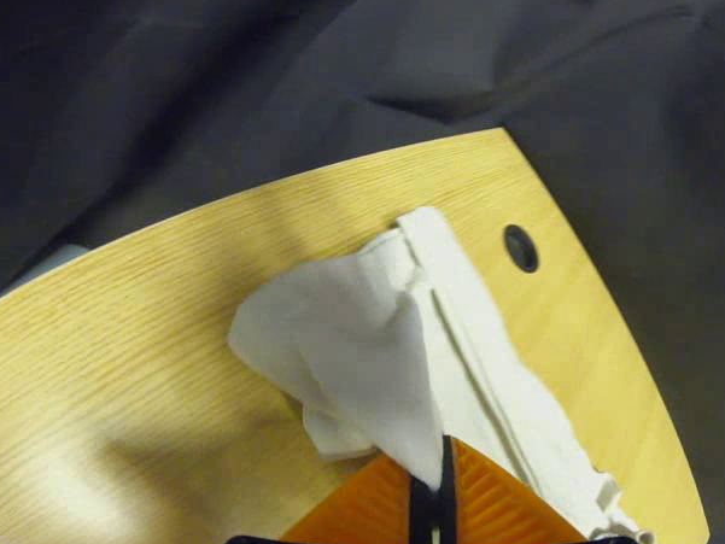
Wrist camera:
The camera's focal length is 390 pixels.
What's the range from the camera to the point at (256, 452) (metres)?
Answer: approximately 0.182 metres
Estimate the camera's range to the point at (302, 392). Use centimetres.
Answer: approximately 17.8 centimetres
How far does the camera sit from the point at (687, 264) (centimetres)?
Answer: approximately 35.0 centimetres
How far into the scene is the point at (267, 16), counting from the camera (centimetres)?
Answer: approximately 32.3 centimetres
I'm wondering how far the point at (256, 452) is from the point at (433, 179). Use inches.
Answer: approximately 12.1 inches
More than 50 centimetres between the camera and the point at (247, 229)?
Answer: no
